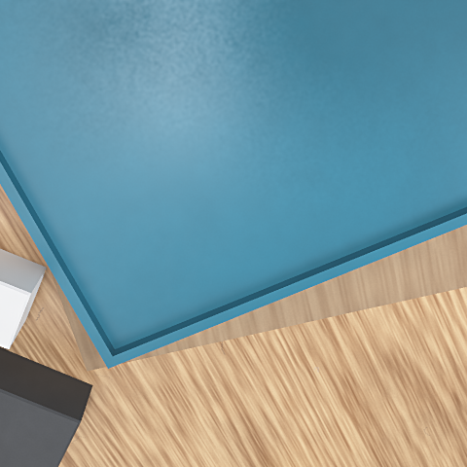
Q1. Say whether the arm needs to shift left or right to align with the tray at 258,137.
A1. Confirmed: right.

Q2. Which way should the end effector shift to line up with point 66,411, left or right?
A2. Going by the photo, left.

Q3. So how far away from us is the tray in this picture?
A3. Looks like 13.8 inches.

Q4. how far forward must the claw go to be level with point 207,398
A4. Approx. 10.8 inches.

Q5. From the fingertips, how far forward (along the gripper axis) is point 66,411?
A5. Close to 9.5 inches.

